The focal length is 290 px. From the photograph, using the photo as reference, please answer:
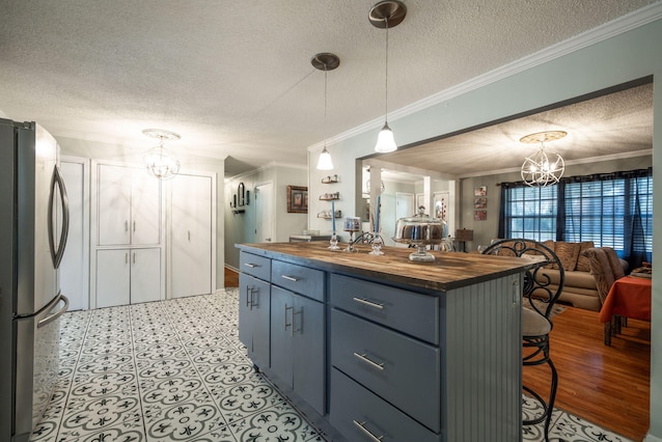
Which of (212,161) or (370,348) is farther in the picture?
(212,161)

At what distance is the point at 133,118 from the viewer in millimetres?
3309

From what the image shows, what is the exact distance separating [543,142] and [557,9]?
2913mm

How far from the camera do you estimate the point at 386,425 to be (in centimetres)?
117

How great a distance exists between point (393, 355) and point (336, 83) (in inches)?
85.2

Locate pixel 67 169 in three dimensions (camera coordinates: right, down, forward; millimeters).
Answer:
(-3465, -678, 3887)

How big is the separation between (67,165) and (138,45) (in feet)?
9.70

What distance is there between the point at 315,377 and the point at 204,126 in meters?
3.16

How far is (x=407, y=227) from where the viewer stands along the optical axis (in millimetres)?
1455

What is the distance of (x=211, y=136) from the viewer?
157 inches

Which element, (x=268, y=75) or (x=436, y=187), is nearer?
(x=268, y=75)

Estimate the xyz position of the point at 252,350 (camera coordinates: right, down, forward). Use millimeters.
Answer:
(-589, 972, 2223)

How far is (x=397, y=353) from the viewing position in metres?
1.12

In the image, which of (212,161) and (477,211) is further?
(477,211)

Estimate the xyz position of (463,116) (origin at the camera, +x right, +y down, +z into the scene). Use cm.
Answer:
(114, -90, 253)

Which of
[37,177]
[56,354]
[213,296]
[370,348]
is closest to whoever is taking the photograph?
[370,348]

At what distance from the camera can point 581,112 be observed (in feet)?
9.93

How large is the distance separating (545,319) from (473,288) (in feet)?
2.78

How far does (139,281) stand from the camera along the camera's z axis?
4.32 m

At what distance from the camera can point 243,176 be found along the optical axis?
7229 millimetres

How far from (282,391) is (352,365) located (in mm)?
963

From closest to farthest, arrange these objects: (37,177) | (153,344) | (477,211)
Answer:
(37,177) < (153,344) < (477,211)

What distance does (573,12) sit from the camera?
164cm
